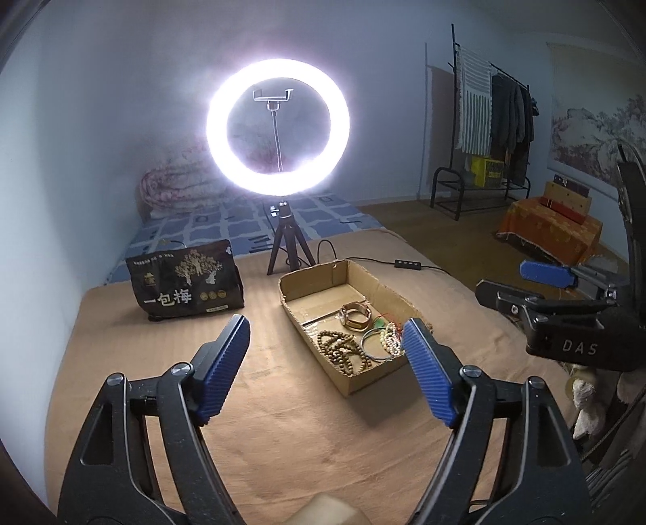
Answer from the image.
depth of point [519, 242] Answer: 1.34 metres
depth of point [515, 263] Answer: 1.22 metres
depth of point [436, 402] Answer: 0.08 metres
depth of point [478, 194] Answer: 2.29 metres
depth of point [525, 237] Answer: 1.28 metres
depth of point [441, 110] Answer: 1.88 metres
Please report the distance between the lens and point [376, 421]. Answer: 0.28 metres
